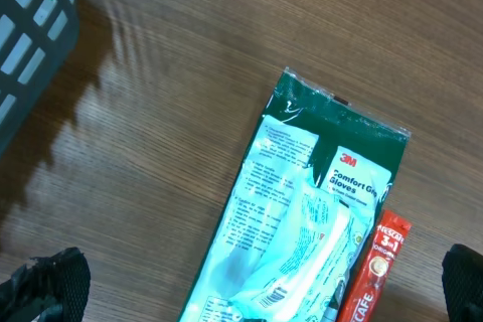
Robot self-check: advance 0.04 m in gripper direction; still short of the printed barcode?
A: Yes
B: No
A
Robot self-check: advance 0.07 m in gripper direction; still short of the red Nescafe stick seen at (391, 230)?
A: No
B: Yes
B
Do the fingers need to come up or go down in the wrist cam's view to aim at the printed barcode?
A: up
B: down
B
Find the left/right offset of the red Nescafe stick relative to the tips of the gripper.
A: 0.110 m to the right
B: 0.110 m to the left
A
How much lateral travel brings the tool tip in line with the printed barcode?
0.004 m to the right.
